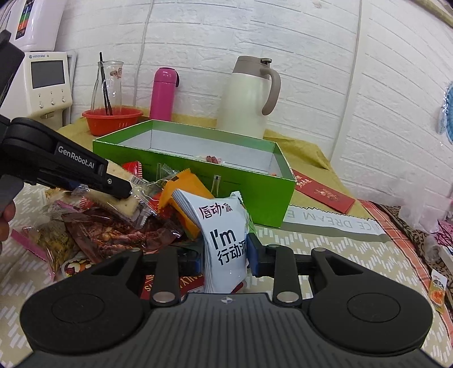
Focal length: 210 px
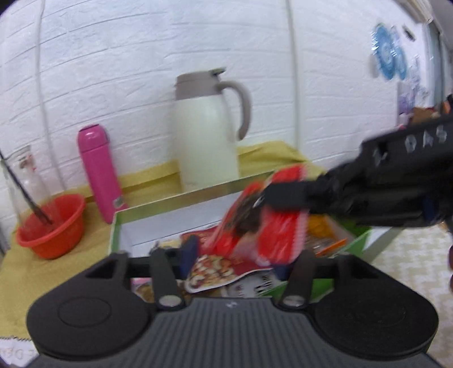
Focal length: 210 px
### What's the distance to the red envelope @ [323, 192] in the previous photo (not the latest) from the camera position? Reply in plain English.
About 41cm.

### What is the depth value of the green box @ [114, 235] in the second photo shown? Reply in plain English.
Maybe 24cm.

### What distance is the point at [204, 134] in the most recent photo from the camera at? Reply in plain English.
The depth is 38cm.

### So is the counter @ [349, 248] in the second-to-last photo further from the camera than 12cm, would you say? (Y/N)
Y

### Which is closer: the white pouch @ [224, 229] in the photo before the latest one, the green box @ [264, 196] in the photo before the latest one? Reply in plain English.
the white pouch

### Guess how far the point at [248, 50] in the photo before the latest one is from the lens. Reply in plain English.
Estimated at 53cm.

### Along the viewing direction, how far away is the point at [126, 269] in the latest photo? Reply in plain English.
Estimated at 8cm.

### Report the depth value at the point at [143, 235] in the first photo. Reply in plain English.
I'd say 18cm.

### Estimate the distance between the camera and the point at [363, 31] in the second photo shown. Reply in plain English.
Maybe 58cm.

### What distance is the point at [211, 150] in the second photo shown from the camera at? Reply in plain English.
Depth: 40cm.

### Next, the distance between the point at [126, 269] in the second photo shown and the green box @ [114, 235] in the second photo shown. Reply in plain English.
Roughly 20cm.

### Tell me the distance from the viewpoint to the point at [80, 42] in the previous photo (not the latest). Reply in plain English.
Somewhere near 51cm.

